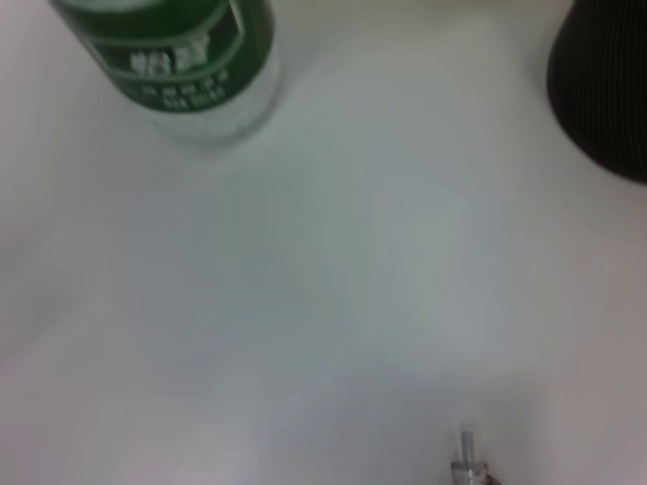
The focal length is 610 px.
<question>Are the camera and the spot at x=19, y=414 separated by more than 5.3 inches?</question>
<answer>yes</answer>
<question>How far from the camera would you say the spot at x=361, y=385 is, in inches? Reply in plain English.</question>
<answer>Seen from the camera, the spot at x=361, y=385 lies at a depth of 7.9 inches.</answer>
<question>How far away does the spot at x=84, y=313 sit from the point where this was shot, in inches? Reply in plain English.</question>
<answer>The distance from the camera to the spot at x=84, y=313 is 8.3 inches.</answer>
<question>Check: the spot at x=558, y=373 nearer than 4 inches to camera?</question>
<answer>no</answer>
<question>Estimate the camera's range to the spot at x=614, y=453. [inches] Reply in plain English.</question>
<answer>The depth of the spot at x=614, y=453 is 7.5 inches.</answer>
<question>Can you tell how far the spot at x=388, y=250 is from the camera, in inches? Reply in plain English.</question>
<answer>By my estimate, the spot at x=388, y=250 is 8.3 inches from the camera.</answer>
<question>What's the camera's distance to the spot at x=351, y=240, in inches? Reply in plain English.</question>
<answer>The distance between the camera and the spot at x=351, y=240 comes out to 8.4 inches.</answer>
